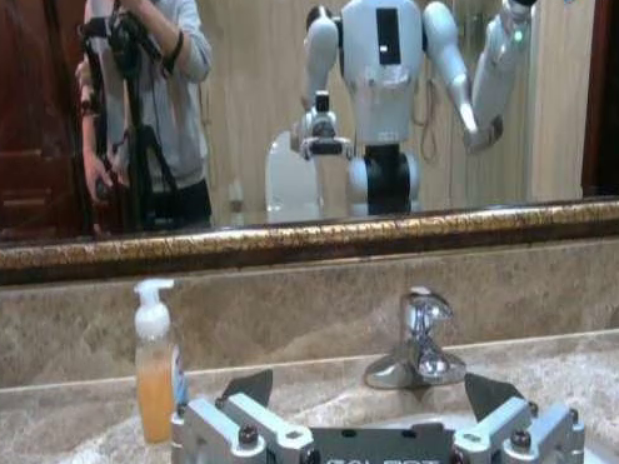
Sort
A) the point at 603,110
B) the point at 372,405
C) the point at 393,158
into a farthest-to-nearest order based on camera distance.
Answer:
the point at 603,110 → the point at 393,158 → the point at 372,405

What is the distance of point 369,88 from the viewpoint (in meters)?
0.755

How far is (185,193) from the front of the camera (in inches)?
42.60

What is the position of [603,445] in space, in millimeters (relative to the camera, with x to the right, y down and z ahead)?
(290, 159, 367)

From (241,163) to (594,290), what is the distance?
5.384 feet

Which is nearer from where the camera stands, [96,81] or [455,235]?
[455,235]

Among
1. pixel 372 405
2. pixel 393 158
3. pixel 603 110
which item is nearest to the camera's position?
pixel 372 405

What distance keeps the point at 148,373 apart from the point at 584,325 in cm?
56.5

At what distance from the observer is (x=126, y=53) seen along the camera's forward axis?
98.2 centimetres

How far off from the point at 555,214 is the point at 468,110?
12.04 inches

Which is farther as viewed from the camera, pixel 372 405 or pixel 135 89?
pixel 135 89

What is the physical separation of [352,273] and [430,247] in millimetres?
106

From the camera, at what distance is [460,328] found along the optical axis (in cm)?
54.9

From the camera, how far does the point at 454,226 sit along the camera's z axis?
1.658ft

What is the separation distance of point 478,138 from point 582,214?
0.278 m

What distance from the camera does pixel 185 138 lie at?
1077mm

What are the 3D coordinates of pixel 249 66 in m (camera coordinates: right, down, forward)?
(-0.273, -0.572, 1.911)

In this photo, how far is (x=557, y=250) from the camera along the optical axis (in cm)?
51.5

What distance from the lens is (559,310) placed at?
0.536 m

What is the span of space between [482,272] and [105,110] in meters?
0.921

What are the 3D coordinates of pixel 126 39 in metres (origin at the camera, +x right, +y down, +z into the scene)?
(-0.413, -0.329, 0.968)

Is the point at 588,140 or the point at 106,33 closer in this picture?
the point at 106,33

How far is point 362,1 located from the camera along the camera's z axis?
75.5 centimetres
